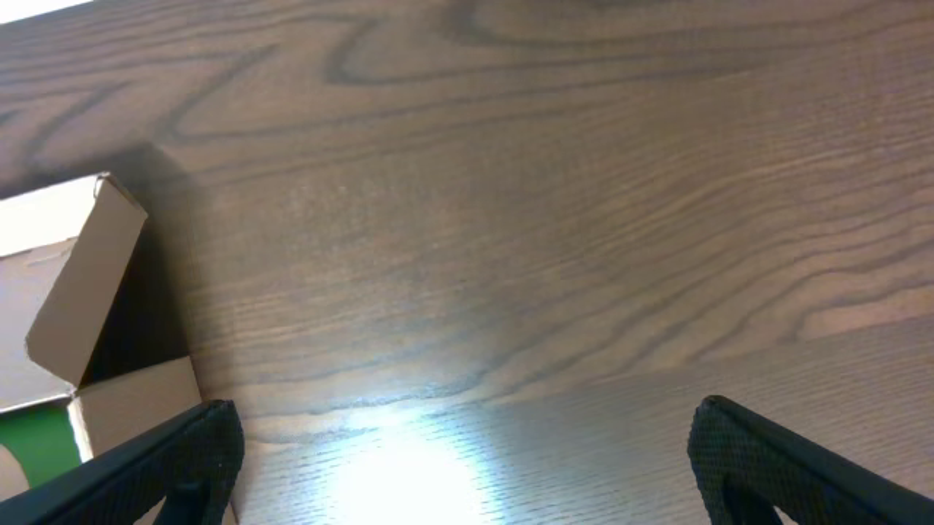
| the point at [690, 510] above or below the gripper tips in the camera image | below |
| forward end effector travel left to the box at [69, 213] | 0.219 metres |
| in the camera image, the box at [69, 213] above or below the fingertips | above |
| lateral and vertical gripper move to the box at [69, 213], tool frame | 0.260 metres left and 0.029 metres down |
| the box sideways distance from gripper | 0.260 metres left |
